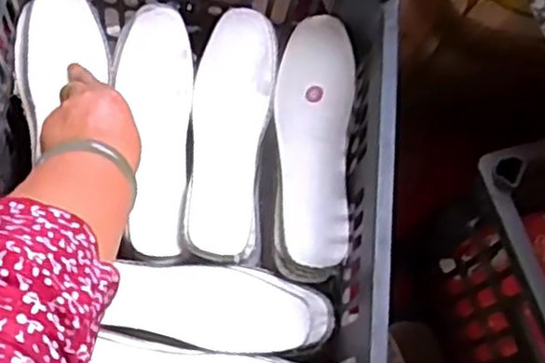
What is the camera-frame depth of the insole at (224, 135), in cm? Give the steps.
Edge pixels: (245, 7), (216, 261)
Physical size across the line of sight ≈ 22.6 cm
Size in pixels = √((245 - 216)² + (261 - 7)²) = 256 px
Focal length ≈ 690 px
Distance from the camera = focal length × physical size / size in pixels = 690 × 22.6 / 256 = 60.9 cm
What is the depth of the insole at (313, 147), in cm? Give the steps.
Edge pixels: (315, 14), (313, 280)
Physical size across the line of sight ≈ 23.4 cm
Size in pixels = √((315 - 313)² + (280 - 14)²) = 266 px
Distance from the camera = focal length × physical size / size in pixels = 690 × 23.4 / 266 = 60.7 cm
